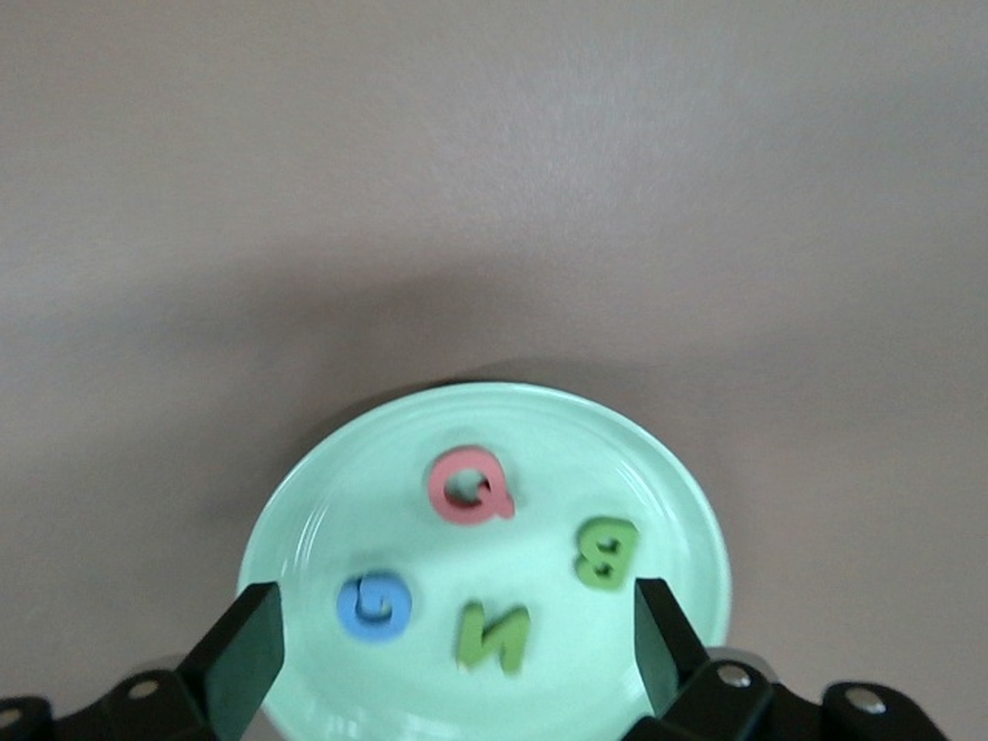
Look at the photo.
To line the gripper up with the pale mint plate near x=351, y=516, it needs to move 5 cm left.
